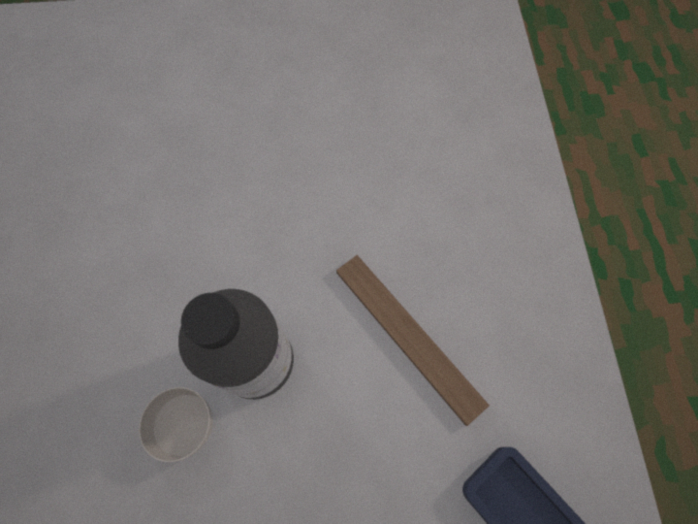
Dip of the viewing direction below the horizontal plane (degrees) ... 68°
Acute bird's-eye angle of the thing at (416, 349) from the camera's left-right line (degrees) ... 51°
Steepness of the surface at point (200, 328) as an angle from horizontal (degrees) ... 0°
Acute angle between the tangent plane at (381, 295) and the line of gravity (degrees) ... 90°
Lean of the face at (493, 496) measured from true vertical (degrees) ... 90°
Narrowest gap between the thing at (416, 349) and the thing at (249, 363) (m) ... 0.07 meters
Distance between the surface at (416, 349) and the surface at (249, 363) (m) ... 0.15 meters
